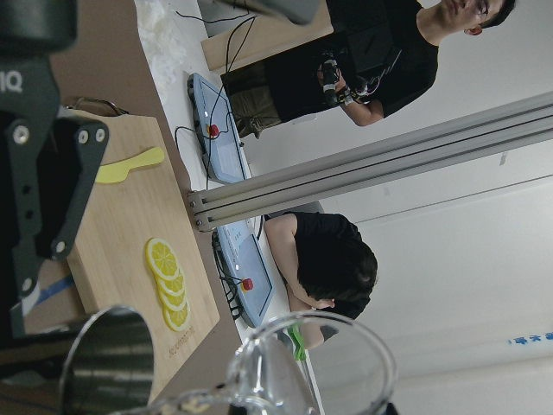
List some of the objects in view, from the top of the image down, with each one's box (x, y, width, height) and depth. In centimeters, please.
- wooden cutting board: [68, 111, 151, 289]; 42.2 cm
- yellow knife: [95, 147, 70, 36]; 46.8 cm
- lemon slice: [145, 238, 35, 43]; 50.4 cm
- lemon slice: [156, 270, 29, 27]; 51.3 cm
- lemon slice: [158, 289, 29, 22]; 50.4 cm
- lemon slice: [163, 304, 25, 27]; 50.9 cm
- stainless steel cup: [0, 306, 154, 109]; 18.3 cm

